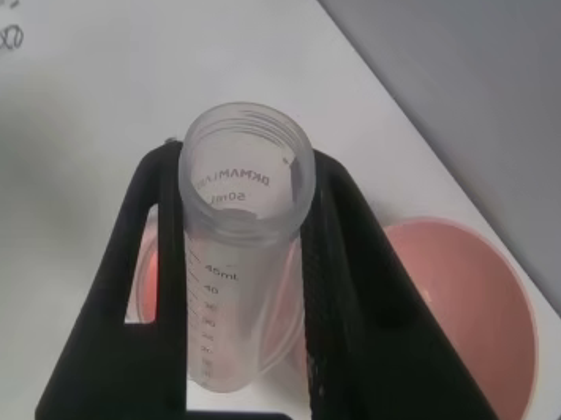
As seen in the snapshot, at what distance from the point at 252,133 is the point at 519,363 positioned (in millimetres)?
292

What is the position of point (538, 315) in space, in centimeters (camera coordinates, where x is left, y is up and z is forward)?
(-19.8, -8.1, 44.0)

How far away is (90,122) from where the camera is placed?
0.994ft

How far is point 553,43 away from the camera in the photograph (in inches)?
11.17

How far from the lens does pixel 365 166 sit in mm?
382

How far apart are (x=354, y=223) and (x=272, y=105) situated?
10.41 inches

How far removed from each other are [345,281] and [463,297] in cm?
29.4

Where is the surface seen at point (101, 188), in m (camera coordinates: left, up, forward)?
(0.110, 0.013, 0.304)

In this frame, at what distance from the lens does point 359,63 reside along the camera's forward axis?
0.386 metres

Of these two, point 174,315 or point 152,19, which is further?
point 152,19

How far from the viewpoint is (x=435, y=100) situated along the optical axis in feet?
1.213

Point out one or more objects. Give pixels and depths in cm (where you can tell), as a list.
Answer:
- container (154, 285)
- pink bowl (460, 310): 36.5 cm

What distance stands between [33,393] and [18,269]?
0.072 m

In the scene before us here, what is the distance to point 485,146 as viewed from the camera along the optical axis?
1.210ft

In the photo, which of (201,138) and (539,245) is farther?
(539,245)

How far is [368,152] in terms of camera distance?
1.261 feet

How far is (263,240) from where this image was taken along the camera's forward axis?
0.356ft

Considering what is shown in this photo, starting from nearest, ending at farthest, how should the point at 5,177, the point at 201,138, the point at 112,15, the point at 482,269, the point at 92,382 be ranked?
1. the point at 92,382
2. the point at 201,138
3. the point at 5,177
4. the point at 112,15
5. the point at 482,269
